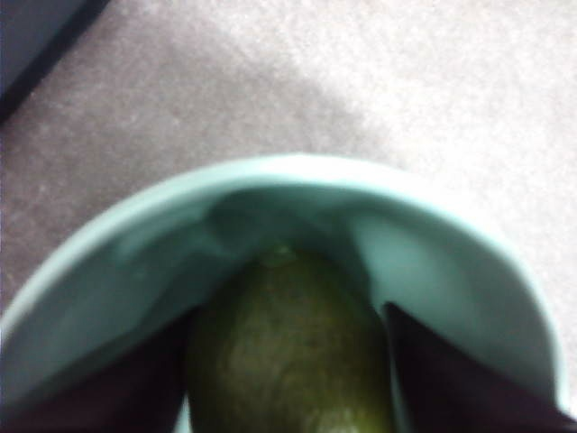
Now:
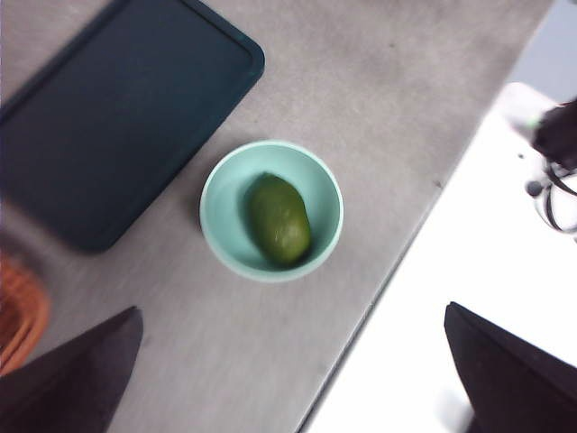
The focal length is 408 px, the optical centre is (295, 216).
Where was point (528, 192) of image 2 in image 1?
out of view
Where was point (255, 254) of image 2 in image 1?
out of view
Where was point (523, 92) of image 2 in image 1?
out of view
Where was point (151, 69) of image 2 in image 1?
out of view
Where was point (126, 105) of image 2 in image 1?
out of view
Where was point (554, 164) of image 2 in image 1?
out of view
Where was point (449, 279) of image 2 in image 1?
out of view
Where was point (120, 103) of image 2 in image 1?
out of view
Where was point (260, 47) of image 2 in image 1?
out of view
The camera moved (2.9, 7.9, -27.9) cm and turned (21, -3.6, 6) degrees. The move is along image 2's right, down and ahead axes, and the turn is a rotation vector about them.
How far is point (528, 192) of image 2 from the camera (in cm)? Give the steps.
Same point in image 1: out of view, so can't triangulate
Estimated depth ≈ 42.9 cm
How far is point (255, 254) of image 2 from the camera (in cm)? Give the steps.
Same point in image 1: out of view, so can't triangulate
Estimated depth ≈ 37.1 cm
